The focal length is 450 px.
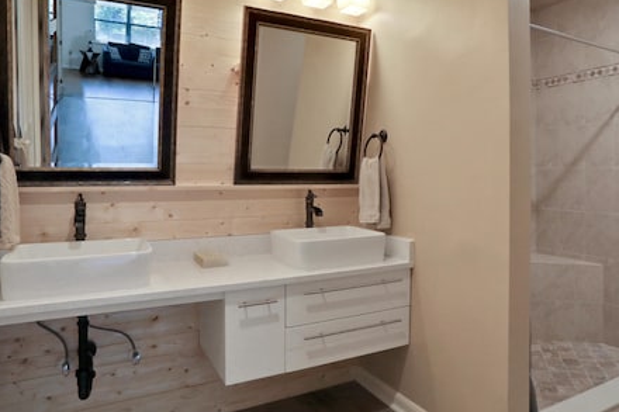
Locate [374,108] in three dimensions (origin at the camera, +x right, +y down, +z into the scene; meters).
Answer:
(0.38, -0.56, 2.53)

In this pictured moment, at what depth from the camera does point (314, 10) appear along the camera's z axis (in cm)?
244

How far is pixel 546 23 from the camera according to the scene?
10.6 ft

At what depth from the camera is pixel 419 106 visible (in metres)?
2.15

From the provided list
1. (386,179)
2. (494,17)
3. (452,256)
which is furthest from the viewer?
(386,179)

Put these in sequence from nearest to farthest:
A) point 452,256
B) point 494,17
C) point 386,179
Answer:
point 494,17, point 452,256, point 386,179

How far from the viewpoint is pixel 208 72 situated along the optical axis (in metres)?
2.24

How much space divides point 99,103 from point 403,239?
1564mm

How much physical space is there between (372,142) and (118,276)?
4.81 ft

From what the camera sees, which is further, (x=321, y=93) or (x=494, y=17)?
(x=321, y=93)

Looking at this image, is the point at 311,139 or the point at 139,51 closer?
the point at 139,51

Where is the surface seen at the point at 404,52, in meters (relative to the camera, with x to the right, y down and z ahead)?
(0.50, -0.80, 2.25)

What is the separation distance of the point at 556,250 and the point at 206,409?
2.65 metres

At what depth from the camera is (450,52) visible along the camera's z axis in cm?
192

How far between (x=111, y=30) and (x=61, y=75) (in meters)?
0.29

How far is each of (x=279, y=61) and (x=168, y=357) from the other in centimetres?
157

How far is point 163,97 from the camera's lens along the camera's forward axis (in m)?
2.13

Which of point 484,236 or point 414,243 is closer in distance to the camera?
point 484,236

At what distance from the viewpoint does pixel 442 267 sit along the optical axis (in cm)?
206

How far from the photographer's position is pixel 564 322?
308cm

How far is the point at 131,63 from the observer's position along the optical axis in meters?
2.07

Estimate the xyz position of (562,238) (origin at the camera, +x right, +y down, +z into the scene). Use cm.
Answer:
(191, 24, 326)

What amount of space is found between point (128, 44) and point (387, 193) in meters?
1.43
